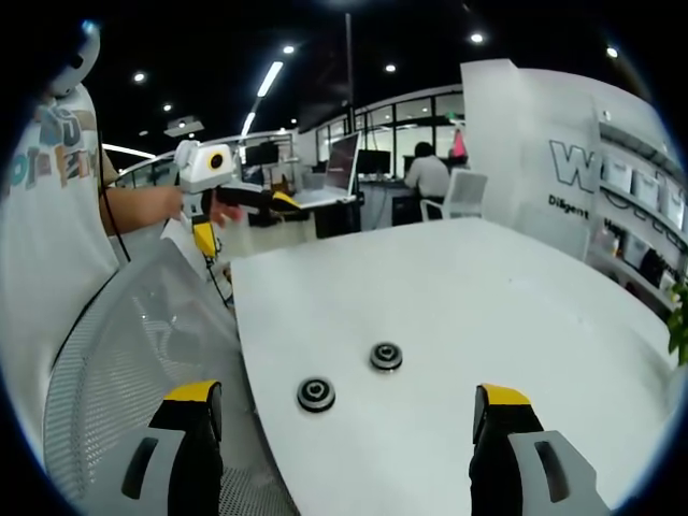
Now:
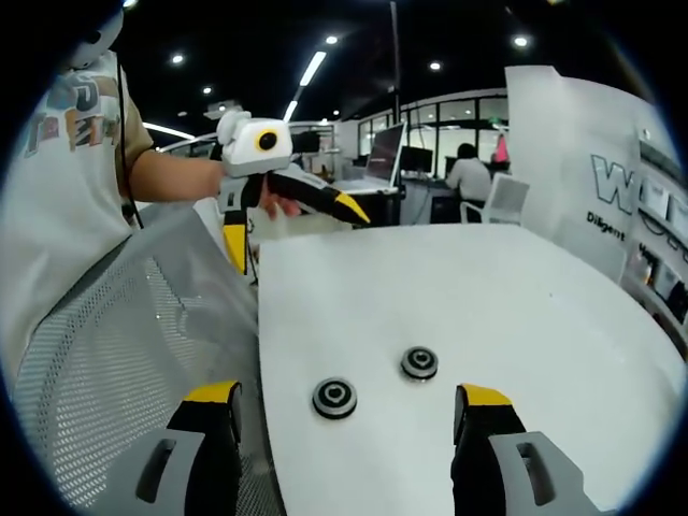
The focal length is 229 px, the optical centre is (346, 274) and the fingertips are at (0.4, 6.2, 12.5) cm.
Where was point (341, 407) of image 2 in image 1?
[322, 400]
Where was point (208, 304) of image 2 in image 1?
[188, 326]
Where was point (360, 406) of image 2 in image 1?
[339, 399]
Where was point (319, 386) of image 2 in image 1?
[302, 385]
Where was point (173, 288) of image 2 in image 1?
[150, 313]
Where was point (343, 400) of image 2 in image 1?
[323, 395]
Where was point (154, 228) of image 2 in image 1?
[138, 260]
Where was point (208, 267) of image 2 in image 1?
[187, 290]
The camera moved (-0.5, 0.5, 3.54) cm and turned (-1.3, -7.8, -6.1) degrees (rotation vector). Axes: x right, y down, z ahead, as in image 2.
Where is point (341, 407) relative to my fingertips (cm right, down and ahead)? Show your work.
Match in image 1: (322, 400)
Lens distortion: significant, but it mostly cancels in the depth
Without the rotation = (322, 400) rotated by (1.3, 7.8, 6.1) degrees = (341, 391)
Disparity in y = 391 - 407 = -16 px
Pixels from centre = 391 - 274 = 117 px
Depth = (focal length * move down - pixels from centre * move ahead) / disparity = (229 * 0.5 - 117 * 3.54) / (-16) = (114.5 - 414.18) / (-16) = -299.68 / (-16) = 18.7 cm
Right of the camera ≈ -0.5 cm
Down from the camera ≈ 12.3 cm
From the fingertips = (right, down, depth) - fingertips = (-0.5, 12.3, 18.7) - (0.4, 6.2, 12.5) = (-0.9, 6.1, 6.2) cm
Between the fingers? no
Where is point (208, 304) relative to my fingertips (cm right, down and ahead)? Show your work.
Match in image 1: (188, 326)
Lens distortion: too large to triangulate
Depth ≈ 25.1 cm
Right of the camera ≈ -17.6 cm
Down from the camera ≈ 3.9 cm
From the fingertips = (right, down, depth) - fingertips = (-17.6, 3.9, 25.1) - (0.4, 6.2, 12.5) = (-18.0, -2.3, 12.6) cm
Between the fingers? no
